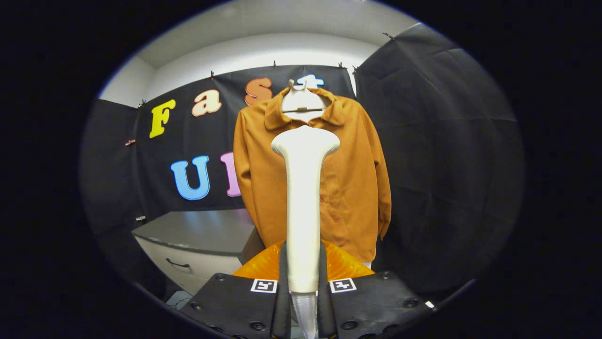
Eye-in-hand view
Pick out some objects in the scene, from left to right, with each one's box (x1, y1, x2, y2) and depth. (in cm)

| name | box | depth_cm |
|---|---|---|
| blue letter | [170, 155, 209, 201] | 80.9 |
| yellow letter | [192, 89, 222, 116] | 83.0 |
| pink letter | [220, 152, 241, 197] | 90.1 |
| brown shirt | [233, 88, 391, 262] | 42.9 |
| orange letter | [245, 78, 272, 106] | 90.8 |
| white garment hanger | [282, 80, 329, 113] | 42.9 |
| blue letter | [297, 74, 324, 88] | 98.7 |

